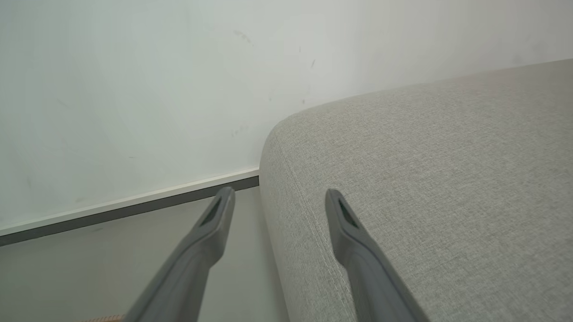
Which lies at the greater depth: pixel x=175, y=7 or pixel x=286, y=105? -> Pixel x=286, y=105
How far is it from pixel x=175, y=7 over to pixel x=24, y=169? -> Roughly 0.554 m
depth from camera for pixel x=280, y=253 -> Roughly 0.261 m
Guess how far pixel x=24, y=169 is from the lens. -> Roughly 0.541 m
